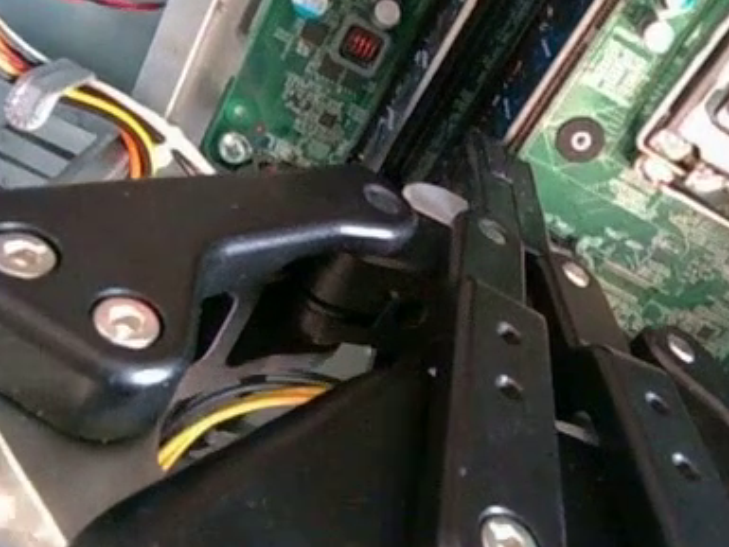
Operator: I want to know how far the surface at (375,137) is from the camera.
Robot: 16.5 cm
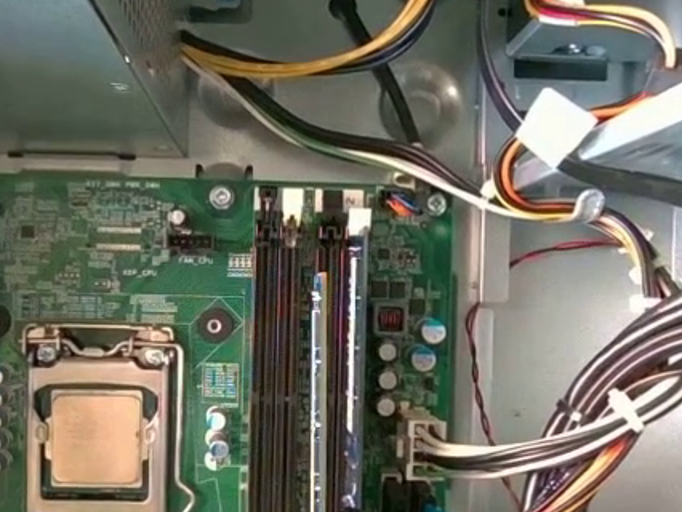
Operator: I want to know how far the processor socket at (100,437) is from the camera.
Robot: 20.0 cm
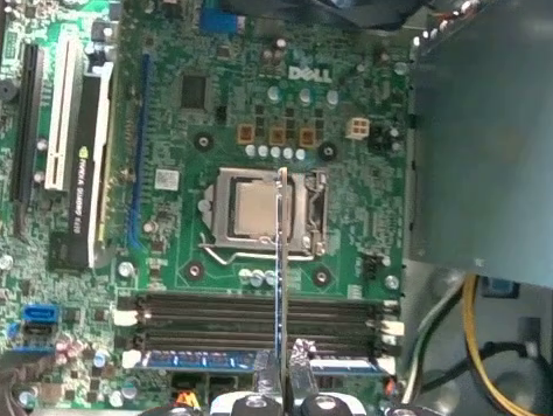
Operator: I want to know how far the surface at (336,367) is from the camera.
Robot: 25.6 cm
